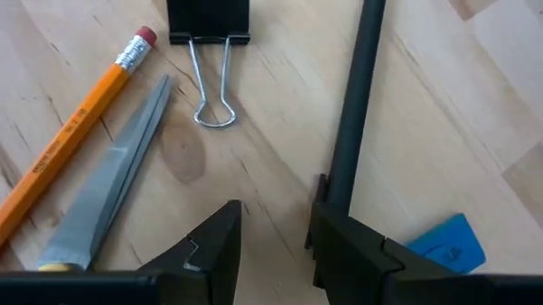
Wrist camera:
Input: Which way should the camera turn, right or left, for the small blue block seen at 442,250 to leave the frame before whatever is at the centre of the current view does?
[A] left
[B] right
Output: A
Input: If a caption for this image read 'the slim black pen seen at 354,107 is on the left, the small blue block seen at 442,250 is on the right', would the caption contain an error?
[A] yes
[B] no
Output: B
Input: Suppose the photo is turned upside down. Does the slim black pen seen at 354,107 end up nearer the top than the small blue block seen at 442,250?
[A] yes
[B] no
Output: B
